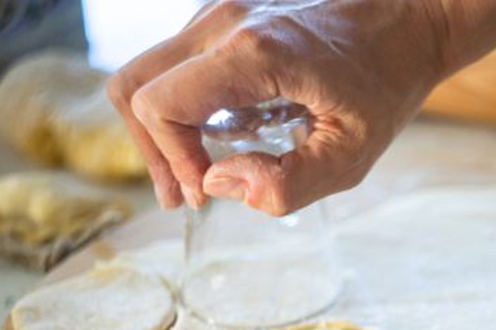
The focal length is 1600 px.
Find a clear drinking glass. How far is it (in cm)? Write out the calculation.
Location: (257, 241)
Edges: (260, 105), (260, 326)
Size in the image = 326 - 105 = 221 px
Real size ~ 10.3 cm
Depth = focal length * real size / size in the image = 1600 * 10.3 / 221 = 74.6 cm
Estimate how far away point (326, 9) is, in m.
0.671
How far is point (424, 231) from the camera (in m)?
0.779
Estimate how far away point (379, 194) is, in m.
0.832
